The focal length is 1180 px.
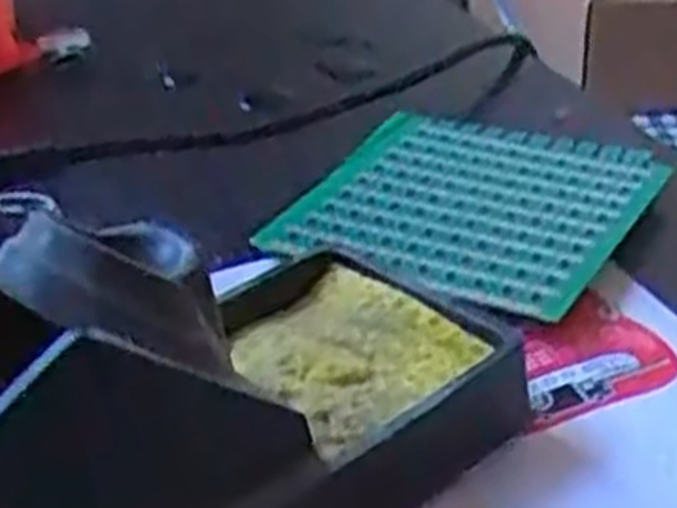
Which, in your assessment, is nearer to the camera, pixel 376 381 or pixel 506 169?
pixel 376 381

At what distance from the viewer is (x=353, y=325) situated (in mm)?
295

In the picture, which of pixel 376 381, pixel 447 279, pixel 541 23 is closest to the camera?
pixel 376 381

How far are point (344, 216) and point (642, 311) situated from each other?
0.096 meters

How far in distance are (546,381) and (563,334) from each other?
2.1cm

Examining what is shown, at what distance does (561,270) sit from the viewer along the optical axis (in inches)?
12.79

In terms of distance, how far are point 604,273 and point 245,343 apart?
0.107 meters

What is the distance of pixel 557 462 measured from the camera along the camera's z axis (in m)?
0.274

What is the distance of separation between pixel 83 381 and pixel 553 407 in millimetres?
133

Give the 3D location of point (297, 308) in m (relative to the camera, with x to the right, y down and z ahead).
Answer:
(-0.010, 0.014, 0.304)

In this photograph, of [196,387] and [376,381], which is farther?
[376,381]

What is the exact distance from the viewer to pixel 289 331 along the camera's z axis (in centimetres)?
29.4

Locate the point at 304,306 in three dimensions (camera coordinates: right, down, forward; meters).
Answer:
(-0.008, 0.014, 0.303)

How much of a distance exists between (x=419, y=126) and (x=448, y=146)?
19mm

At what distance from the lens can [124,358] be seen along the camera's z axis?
203 mm

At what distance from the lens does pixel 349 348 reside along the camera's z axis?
28.4 centimetres

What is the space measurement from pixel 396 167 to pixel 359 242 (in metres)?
0.047

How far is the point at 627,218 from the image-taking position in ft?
1.141

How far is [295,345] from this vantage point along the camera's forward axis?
28.6cm

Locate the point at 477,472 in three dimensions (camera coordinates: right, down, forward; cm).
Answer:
(3.2, 5.1, 27.1)

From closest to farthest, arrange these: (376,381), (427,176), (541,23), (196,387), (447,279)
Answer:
(196,387), (376,381), (447,279), (427,176), (541,23)

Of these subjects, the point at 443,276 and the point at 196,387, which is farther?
the point at 443,276

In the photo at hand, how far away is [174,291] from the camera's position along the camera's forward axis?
21.9 cm
